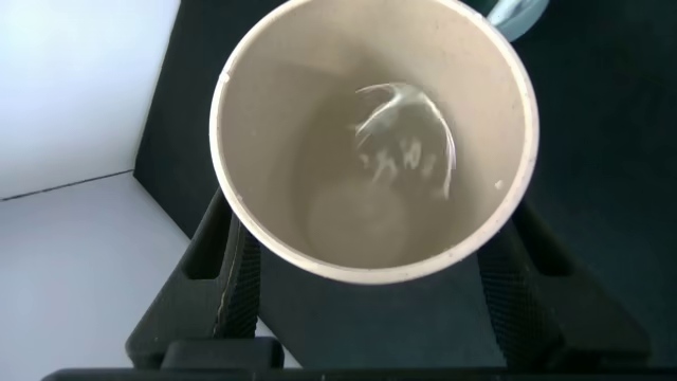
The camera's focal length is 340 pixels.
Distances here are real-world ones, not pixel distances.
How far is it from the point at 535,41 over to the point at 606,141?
0.080 metres.

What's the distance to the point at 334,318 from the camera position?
0.382 metres.

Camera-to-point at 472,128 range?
0.103 metres.

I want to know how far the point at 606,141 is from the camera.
0.221 metres.

